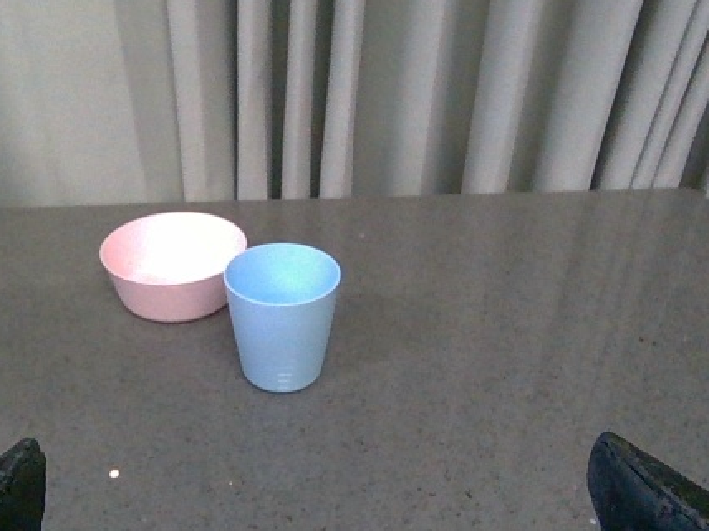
[request] Tell me the actual length of the cup seen at [280, 283]. Report lengths in cm. Answer in JSON.
[reply] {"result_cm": 10.2}
